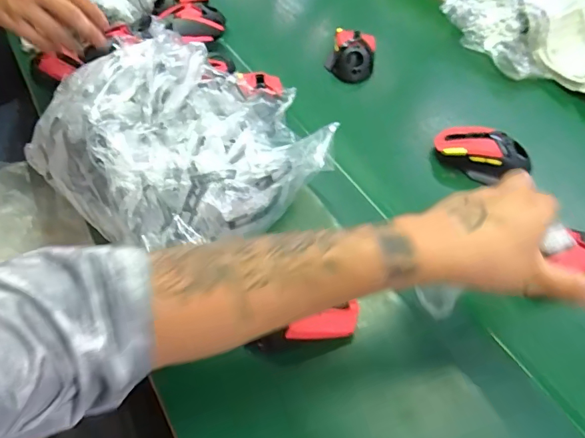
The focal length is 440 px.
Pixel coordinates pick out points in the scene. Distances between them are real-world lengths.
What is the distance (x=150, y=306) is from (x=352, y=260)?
0.14m

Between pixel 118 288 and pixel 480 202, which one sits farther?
pixel 480 202

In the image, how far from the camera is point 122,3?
0.70m

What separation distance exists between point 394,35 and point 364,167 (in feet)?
1.04

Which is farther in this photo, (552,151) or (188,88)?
(552,151)

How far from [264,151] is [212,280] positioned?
0.15 metres

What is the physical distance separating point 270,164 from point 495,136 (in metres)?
0.30

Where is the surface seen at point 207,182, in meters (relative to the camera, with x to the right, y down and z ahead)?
(-0.077, -0.033, 0.405)

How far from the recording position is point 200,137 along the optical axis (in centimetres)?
46.5

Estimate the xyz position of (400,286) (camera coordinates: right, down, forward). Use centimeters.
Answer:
(7.8, 4.9, 32.1)

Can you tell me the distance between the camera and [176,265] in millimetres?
316

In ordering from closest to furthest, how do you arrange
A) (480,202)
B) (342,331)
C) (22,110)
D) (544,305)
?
(480,202) < (342,331) < (544,305) < (22,110)

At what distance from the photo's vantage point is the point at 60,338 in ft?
0.86

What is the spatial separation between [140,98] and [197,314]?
0.28 metres

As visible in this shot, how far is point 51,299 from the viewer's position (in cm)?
27.1

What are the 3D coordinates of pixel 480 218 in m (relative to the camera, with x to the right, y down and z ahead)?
(0.137, 0.000, 0.325)

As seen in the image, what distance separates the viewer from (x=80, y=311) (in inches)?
10.99

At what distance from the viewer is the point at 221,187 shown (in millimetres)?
408

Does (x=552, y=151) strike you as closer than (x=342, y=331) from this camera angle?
No

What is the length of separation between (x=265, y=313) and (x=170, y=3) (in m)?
0.64

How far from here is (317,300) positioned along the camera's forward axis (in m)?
0.32

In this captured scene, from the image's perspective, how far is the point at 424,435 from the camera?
1.364ft

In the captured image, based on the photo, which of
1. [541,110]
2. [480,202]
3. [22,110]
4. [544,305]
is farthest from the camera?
[22,110]
